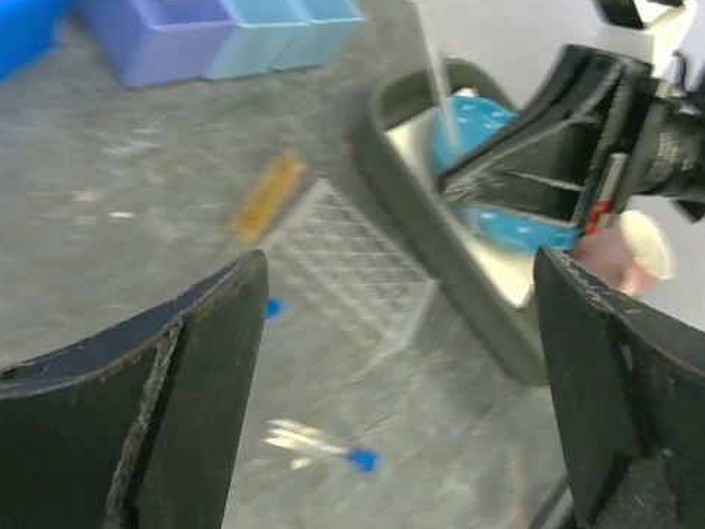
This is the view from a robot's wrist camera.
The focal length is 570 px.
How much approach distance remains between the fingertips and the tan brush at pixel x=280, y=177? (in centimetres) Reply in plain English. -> In the pointing direction, the distance still to close between the jaws and the tan brush at pixel x=280, y=177 is 23 cm.
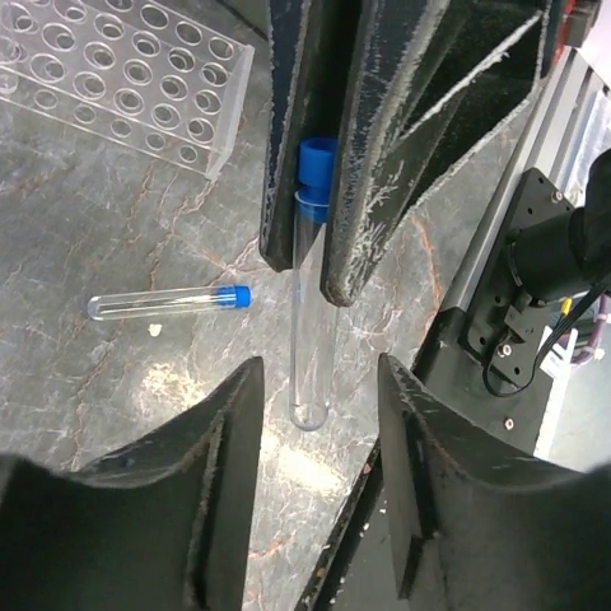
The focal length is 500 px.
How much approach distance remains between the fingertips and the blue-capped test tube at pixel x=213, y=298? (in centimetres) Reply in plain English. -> In the pointing direction, the distance still to close between the jaws and the blue-capped test tube at pixel x=213, y=298 is 10 cm.
